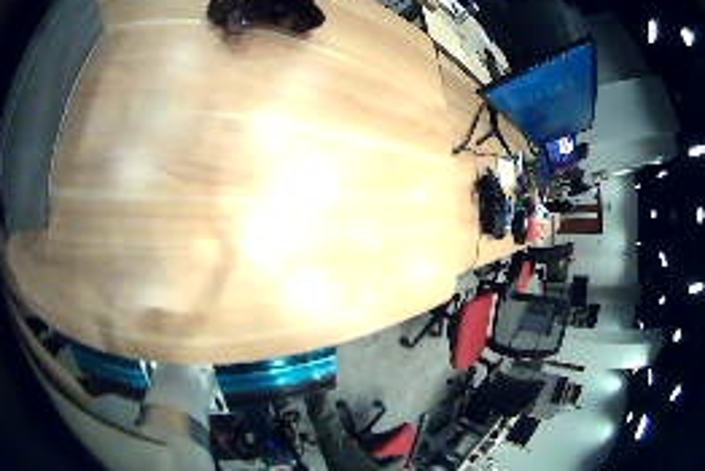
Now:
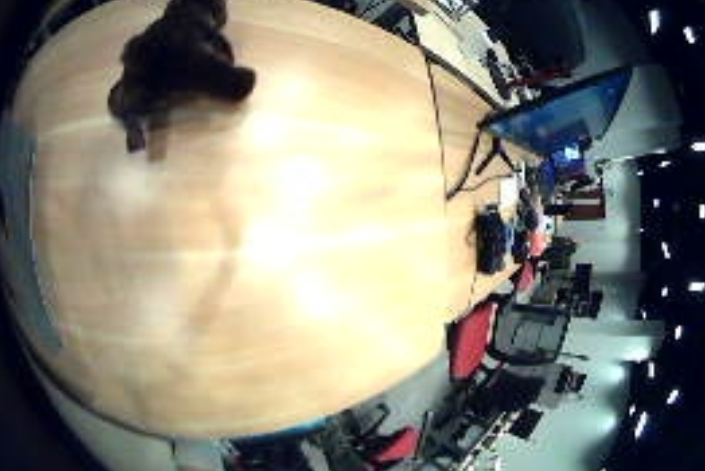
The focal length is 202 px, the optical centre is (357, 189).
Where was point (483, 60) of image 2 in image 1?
[482, 60]
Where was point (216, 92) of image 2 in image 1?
[295, 19]
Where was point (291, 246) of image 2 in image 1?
[333, 135]
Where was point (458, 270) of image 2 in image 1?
[463, 223]
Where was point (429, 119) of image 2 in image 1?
[436, 85]
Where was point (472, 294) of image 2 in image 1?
[476, 254]
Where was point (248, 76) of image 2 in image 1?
[318, 14]
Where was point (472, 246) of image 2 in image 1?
[475, 204]
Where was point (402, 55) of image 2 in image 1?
[413, 35]
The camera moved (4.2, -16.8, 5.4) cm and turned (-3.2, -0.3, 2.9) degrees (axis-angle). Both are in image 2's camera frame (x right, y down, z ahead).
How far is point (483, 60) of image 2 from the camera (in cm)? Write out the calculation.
Same point in image 1: (482, 60)
Lens distortion: too large to triangulate
Estimated depth ≈ 76.8 cm
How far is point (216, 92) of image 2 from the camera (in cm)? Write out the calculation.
Same point in image 1: (295, 19)
Lens distortion: too large to triangulate
Estimated depth ≈ 16.4 cm
